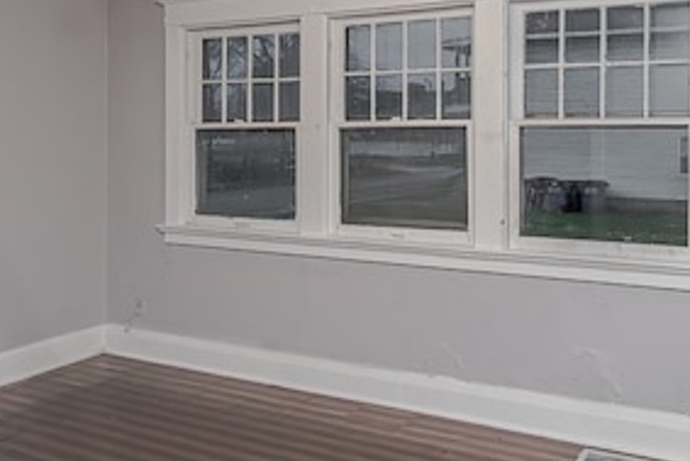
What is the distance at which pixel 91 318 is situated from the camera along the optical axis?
5495mm

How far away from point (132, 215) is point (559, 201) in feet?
9.42

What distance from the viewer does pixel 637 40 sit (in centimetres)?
364

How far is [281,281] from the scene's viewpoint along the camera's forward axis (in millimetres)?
4795

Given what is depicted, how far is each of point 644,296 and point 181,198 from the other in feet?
9.61

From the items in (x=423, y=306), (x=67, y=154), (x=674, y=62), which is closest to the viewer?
(x=674, y=62)

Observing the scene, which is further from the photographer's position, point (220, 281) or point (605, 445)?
point (220, 281)

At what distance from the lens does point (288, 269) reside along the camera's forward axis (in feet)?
15.6

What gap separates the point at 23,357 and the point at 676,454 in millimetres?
3749

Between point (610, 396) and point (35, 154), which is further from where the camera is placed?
point (35, 154)

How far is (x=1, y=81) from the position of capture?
15.7ft

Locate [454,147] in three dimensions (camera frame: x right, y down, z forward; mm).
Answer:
(602, -456, 4272)

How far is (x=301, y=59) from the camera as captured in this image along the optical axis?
4610mm

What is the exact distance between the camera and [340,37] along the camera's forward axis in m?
4.51

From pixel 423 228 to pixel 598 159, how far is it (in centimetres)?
105

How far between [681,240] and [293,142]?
230 cm

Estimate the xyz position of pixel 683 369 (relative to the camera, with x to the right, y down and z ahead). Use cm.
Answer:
(155, 63, 361)

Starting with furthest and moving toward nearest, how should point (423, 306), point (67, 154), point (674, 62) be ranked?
1. point (67, 154)
2. point (423, 306)
3. point (674, 62)

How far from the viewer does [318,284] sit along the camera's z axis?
15.3 feet

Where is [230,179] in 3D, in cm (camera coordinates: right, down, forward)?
(-73, -34, 514)

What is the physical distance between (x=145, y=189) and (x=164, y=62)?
845 mm

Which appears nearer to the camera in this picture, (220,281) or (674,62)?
(674,62)

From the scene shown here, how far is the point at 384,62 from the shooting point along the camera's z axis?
443 cm
